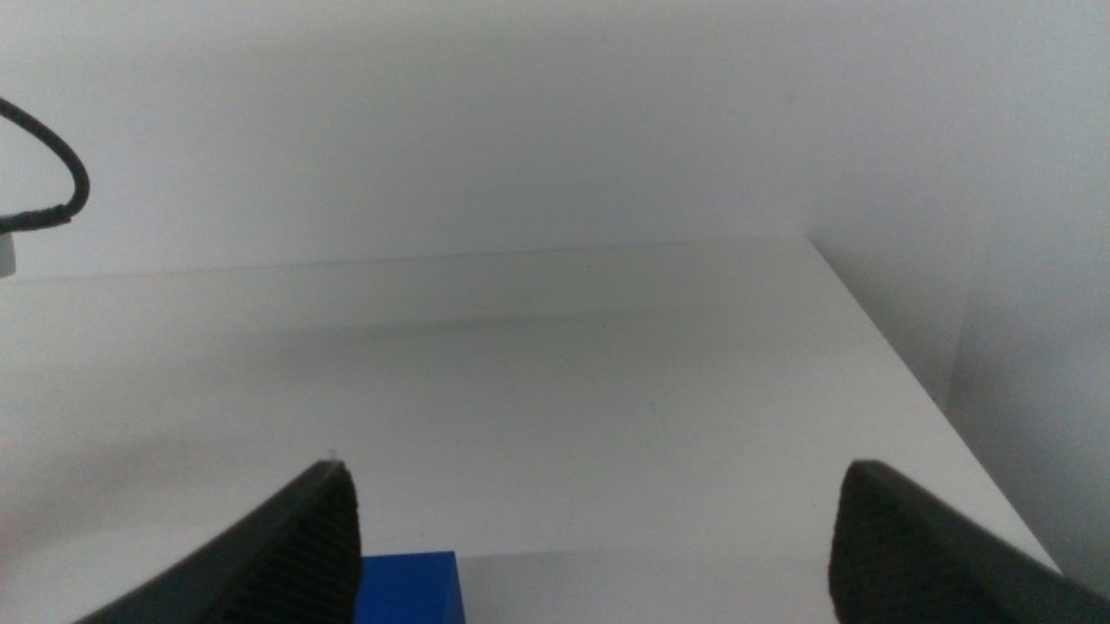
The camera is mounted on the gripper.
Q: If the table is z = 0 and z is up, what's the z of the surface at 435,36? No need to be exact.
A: Relative to the table, the height of the surface at 435,36 is 17 cm.
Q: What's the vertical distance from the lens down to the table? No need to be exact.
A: The camera is 25 cm above the table.
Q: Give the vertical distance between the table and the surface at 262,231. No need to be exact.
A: Measured up from the table, the surface at 262,231 is at 3 cm.
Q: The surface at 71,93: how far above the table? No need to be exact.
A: Relative to the table, the height of the surface at 71,93 is 15 cm.
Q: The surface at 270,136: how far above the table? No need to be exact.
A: The surface at 270,136 is 11 cm above the table.
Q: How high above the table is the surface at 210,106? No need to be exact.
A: Relative to the table, the height of the surface at 210,106 is 13 cm.
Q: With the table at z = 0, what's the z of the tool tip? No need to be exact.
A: The tool tip's height over the table is 17 cm.
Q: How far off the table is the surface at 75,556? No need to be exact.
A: Relative to the table, the height of the surface at 75,556 is 0 cm.
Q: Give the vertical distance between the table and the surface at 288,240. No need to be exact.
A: Measured up from the table, the surface at 288,240 is at 2 cm.
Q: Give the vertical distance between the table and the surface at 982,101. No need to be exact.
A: Measured up from the table, the surface at 982,101 is at 10 cm.
